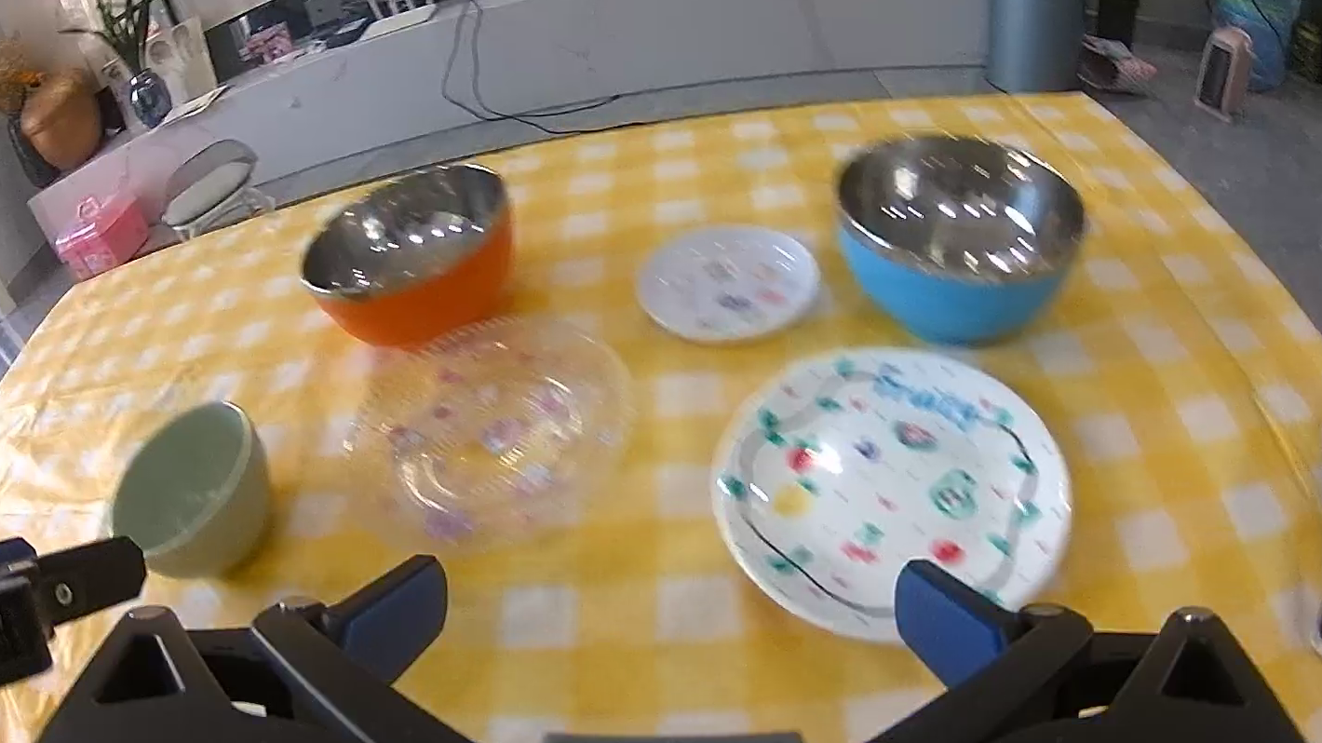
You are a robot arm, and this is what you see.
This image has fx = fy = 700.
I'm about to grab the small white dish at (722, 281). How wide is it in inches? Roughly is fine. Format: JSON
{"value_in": 4}

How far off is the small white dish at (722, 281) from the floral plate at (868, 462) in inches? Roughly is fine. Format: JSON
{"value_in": 6}

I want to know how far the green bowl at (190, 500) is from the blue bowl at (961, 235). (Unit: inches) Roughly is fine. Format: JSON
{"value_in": 17}

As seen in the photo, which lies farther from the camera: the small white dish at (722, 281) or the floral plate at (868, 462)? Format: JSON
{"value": "small white dish"}

